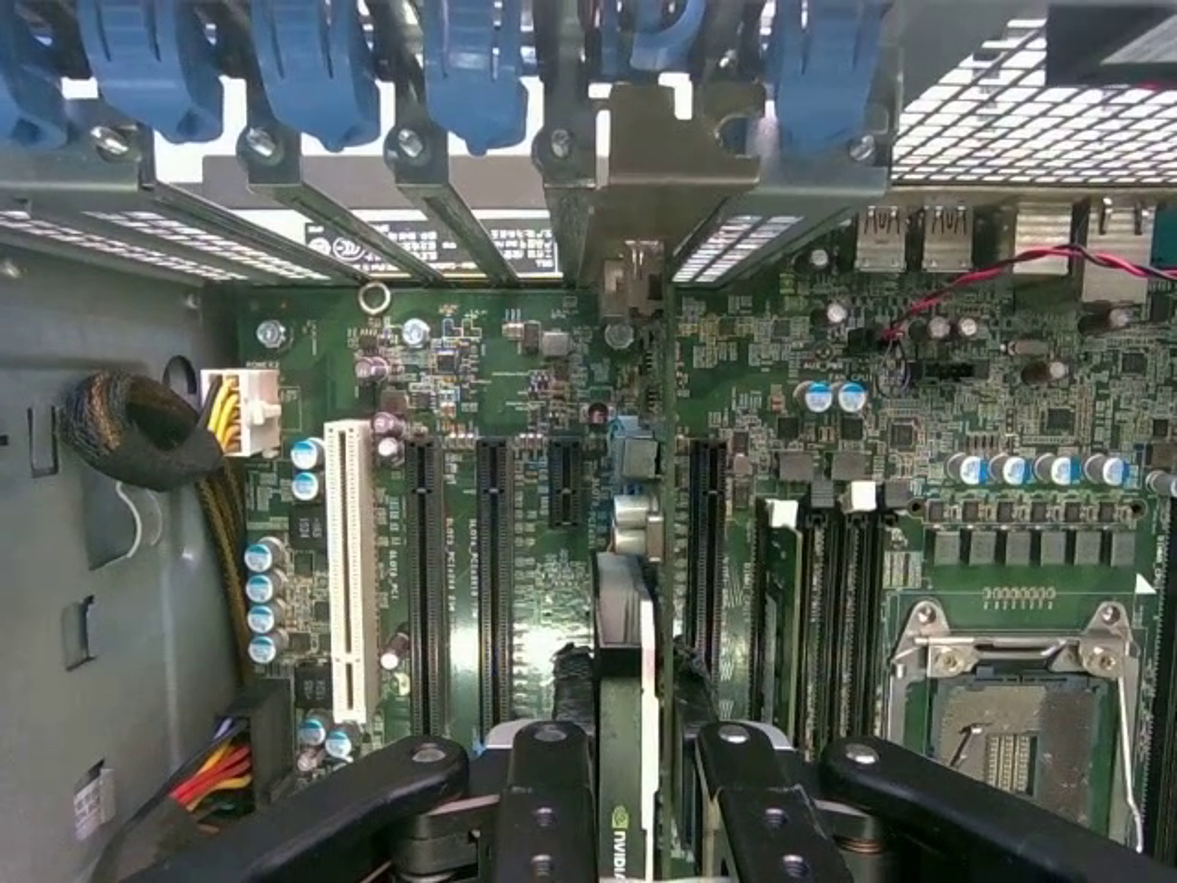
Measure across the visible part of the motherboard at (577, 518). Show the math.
True span ~ 27.3 cm
Edges: (247, 493), (1164, 565)
Span in the image = sqrt((1164 - 247)**2 + (565 - 493)**2) = 920 px
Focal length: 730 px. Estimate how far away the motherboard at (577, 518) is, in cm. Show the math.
Distance = focal length * true span / span in the image = 730 * 27.3 / 920 = 21.7 cm
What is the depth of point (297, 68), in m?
0.082
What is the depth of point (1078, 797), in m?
0.220
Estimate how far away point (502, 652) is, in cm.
21.6
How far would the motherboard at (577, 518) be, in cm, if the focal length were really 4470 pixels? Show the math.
Distance = focal length * true span / span in the image = 4470 * 27.3 / 920 = 132.6 cm
